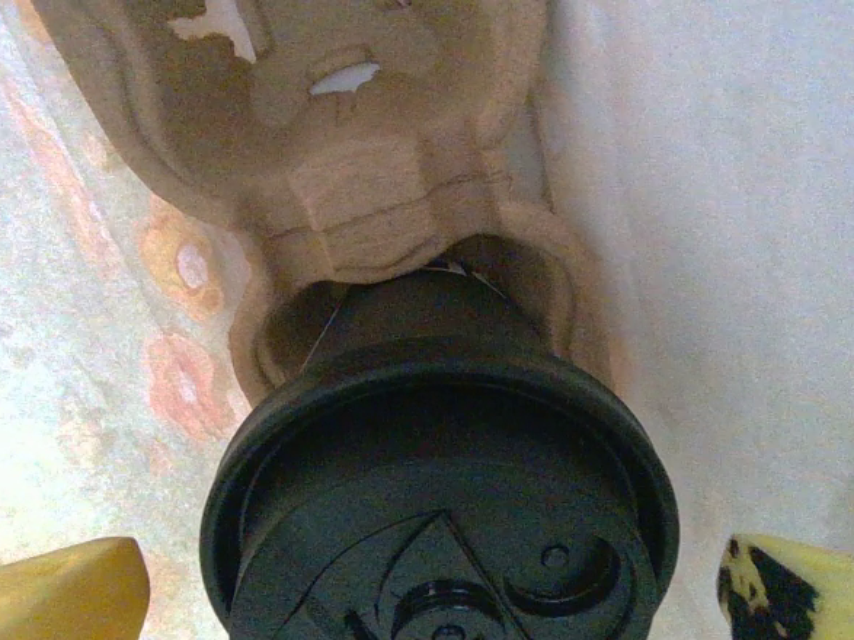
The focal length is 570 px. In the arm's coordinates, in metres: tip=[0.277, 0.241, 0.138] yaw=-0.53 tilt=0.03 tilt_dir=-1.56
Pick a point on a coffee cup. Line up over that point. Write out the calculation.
Coffee cup: pixel (437, 531)
Going straight down, the gripper lands at: (431, 566)
Error right in the image ~ 0.001 m
Error up in the image ~ 0.011 m
Image right, in the arm's axes = (cos(yaw), sin(yaw)) = (cos(-0.53), sin(-0.53)) = (0.863, -0.506)
Image up, in the arm's axes = (-sin(yaw), cos(yaw)) = (0.506, 0.863)
Move = error right * image right + error up * image up = 0.001 * (0.863, -0.506) + 0.011 * (0.506, 0.863) = (0.006, 0.009) m
New position = tip + move = (0.277, 0.241) + (0.006, 0.009) = (0.283, 0.250) m
Length of the move = sqrt(0.006**2 + 0.009**2) = 0.011 m
Lined up to begin with (within 0.02 m)? 0.011 < 0.02, so yes
